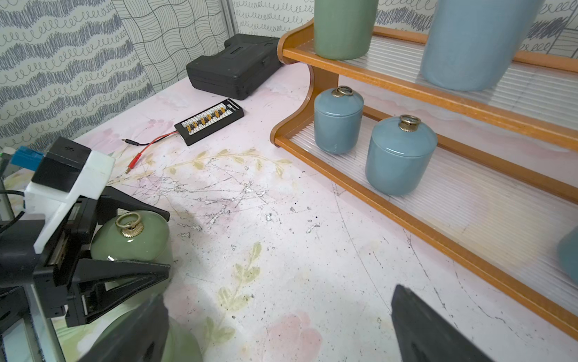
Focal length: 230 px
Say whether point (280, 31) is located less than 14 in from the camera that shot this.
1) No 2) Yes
1
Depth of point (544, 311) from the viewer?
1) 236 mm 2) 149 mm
1
